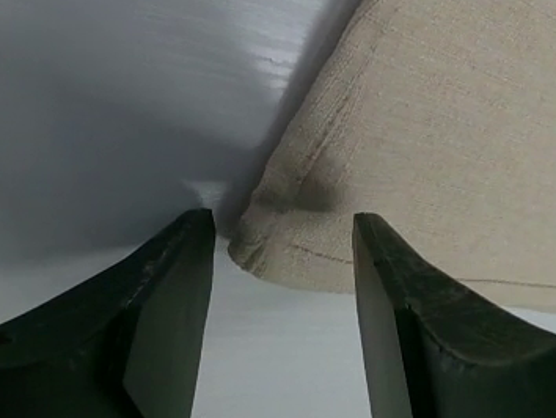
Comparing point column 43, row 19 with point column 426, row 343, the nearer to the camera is point column 426, row 343.
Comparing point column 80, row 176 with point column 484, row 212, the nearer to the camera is point column 80, row 176.
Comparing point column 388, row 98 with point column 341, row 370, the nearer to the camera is point column 388, row 98.
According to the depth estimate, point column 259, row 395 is 20.0 centimetres from the camera.
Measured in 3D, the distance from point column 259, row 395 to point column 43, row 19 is 13.4 centimetres.
